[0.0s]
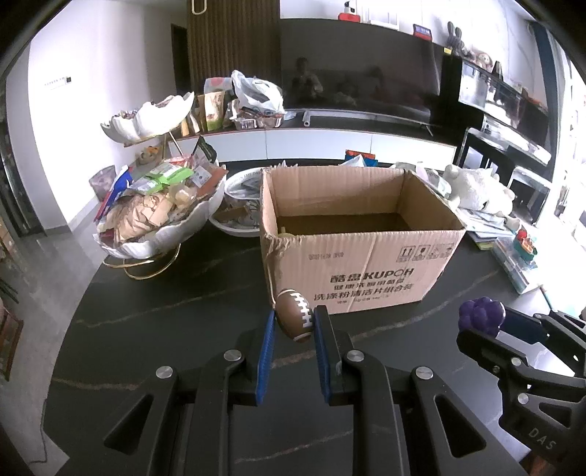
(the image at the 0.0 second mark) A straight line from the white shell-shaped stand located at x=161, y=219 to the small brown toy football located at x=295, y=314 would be 27.8 centimetres long.
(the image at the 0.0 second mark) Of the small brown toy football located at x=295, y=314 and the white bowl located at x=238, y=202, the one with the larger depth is the white bowl.
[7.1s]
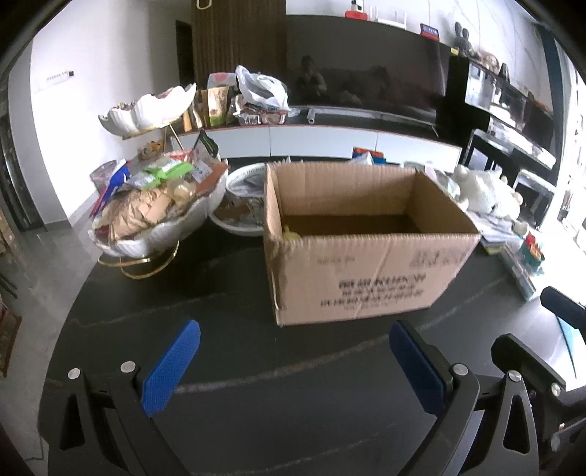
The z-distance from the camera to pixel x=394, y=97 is 118.3 centimetres.
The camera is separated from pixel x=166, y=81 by 214.7 centimetres.
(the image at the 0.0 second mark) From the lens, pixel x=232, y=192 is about 43.4 centimetres away.
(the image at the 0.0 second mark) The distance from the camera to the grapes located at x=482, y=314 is 10.5 centimetres.
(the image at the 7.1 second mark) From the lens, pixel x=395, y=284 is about 23.1 centimetres away.
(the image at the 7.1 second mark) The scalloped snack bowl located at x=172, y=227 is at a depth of 26.5 centimetres.
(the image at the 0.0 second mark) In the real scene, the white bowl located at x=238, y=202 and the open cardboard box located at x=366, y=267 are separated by 27.2 centimetres, point to point.
